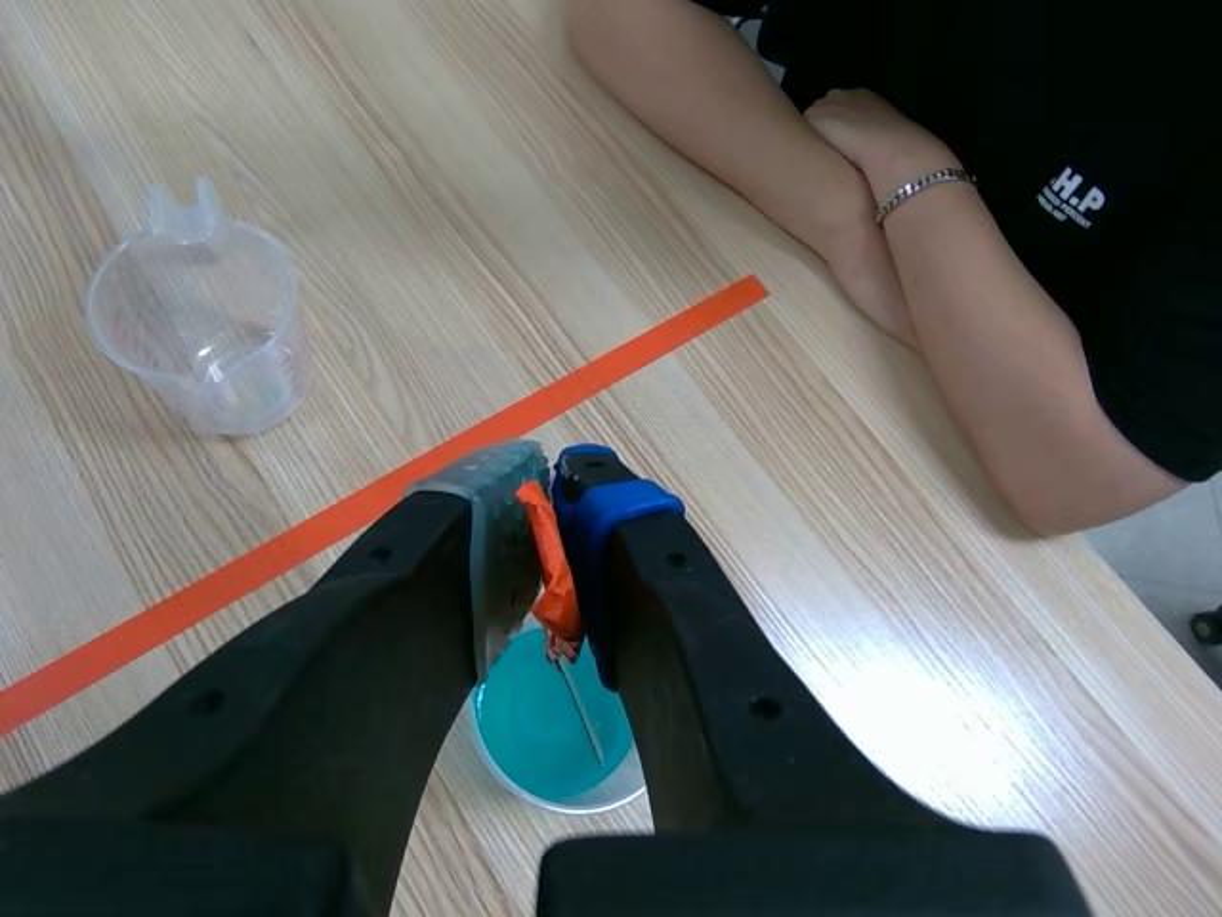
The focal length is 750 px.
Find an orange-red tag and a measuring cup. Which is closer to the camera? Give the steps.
Orange-red tag: pixel (558, 583), depth ≈ 10.5 cm
Measuring cup: pixel (193, 300), depth ≈ 40.8 cm
Depths: 10.5 < 40.8
Answer: orange-red tag
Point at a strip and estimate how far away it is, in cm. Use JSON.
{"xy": [27, 698], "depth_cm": 35.6}
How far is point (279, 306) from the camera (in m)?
0.424
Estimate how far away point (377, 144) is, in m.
0.510
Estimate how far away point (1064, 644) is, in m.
0.450
